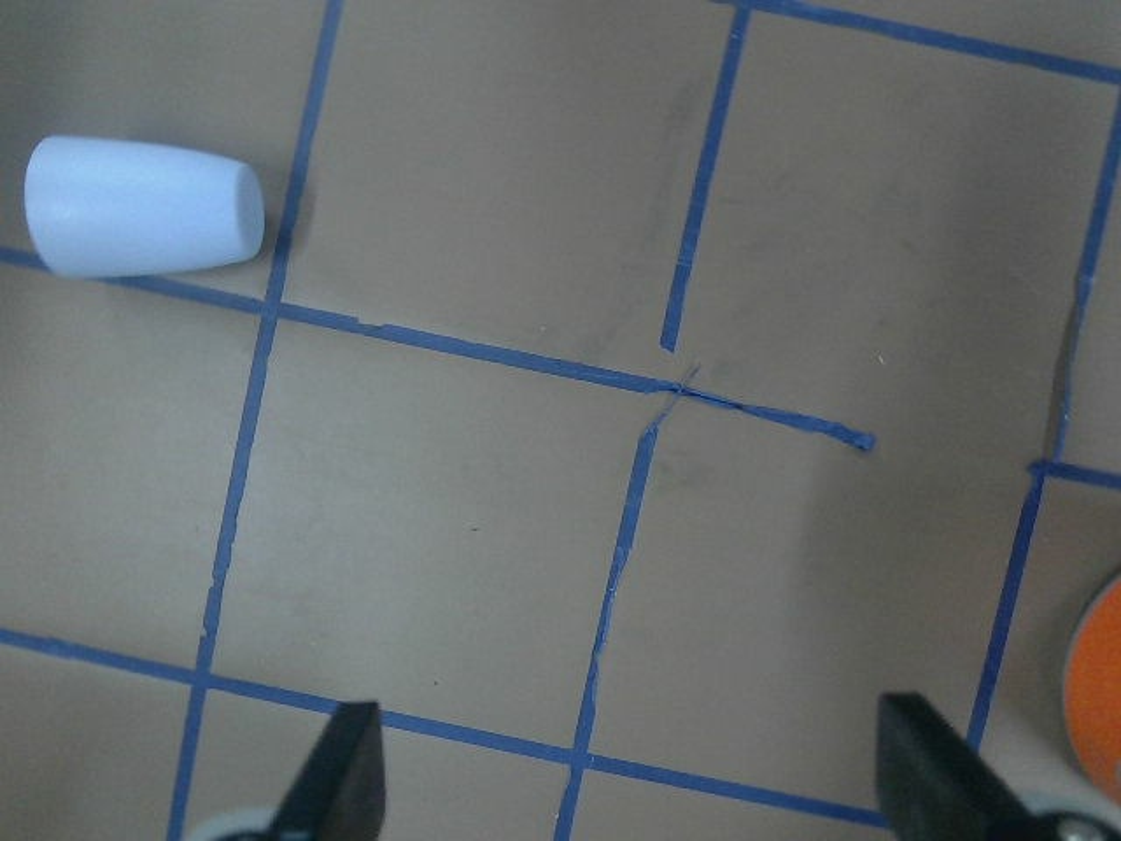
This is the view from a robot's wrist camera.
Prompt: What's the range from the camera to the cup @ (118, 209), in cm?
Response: ~43.6 cm

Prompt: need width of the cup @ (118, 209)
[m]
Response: ~0.071 m

